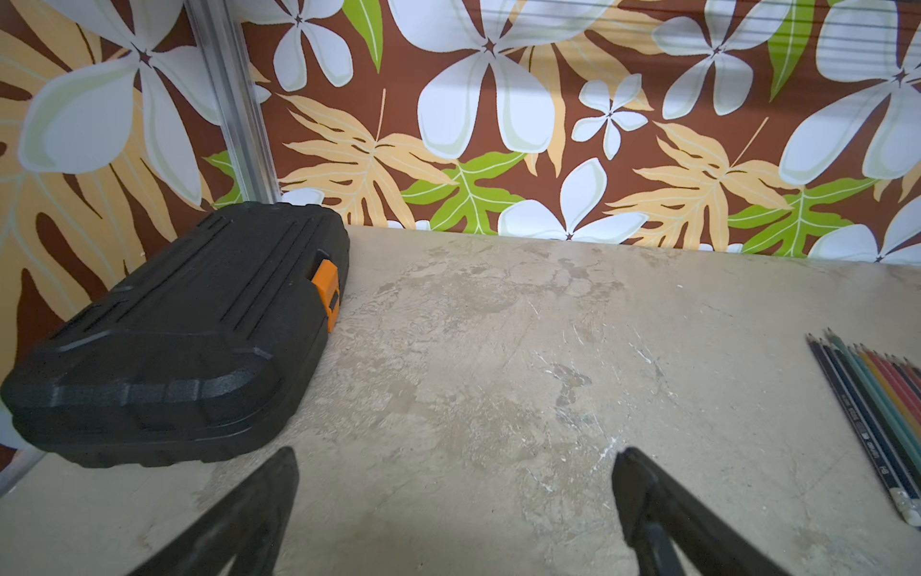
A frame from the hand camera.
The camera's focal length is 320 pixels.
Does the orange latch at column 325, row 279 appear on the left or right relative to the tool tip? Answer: I'm going with left.
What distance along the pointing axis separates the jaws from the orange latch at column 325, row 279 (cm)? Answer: That'd be 18.5 cm.
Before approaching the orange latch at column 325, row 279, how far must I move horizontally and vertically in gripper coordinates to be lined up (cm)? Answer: Move 11.2 cm left and 3.2 cm down.
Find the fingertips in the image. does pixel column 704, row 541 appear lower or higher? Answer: Pixel column 704, row 541 is lower in the image.
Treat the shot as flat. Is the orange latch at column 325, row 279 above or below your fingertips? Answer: The orange latch at column 325, row 279 appears above the fingertips in the shot.
